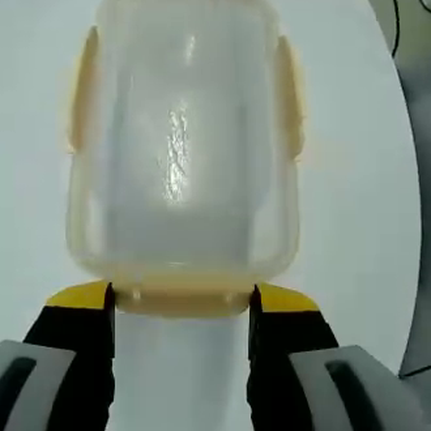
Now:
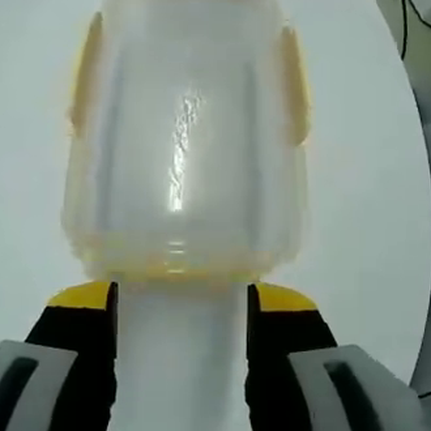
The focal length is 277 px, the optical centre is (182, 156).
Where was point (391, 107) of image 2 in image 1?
[377, 100]
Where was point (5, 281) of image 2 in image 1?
[21, 254]
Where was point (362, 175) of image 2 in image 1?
[346, 162]
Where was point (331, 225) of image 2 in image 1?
[315, 206]
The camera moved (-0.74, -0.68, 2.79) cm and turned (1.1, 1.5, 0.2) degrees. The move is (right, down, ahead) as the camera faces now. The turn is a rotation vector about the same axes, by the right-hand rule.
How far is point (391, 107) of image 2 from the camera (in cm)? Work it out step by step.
Match in image 1: (377, 100)
Lens distortion: too large to triangulate
Depth ≈ 21.8 cm
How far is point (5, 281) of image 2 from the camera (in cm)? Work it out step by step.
Match in image 1: (21, 254)
Lens distortion: too large to triangulate
Depth ≈ 15.9 cm
